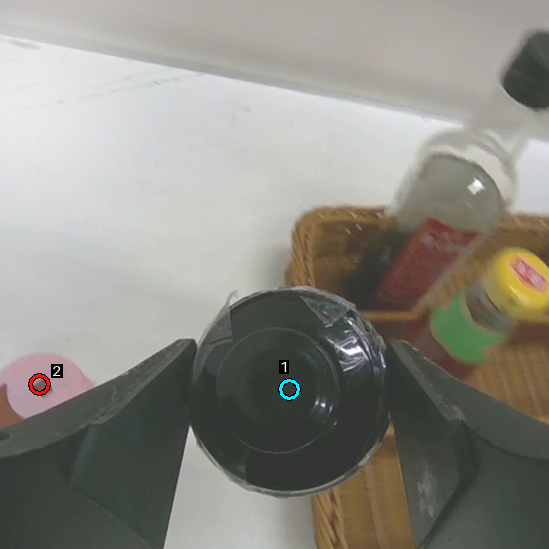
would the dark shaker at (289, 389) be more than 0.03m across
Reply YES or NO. YES
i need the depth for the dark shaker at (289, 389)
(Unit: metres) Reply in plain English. Its depth is about 0.123m.
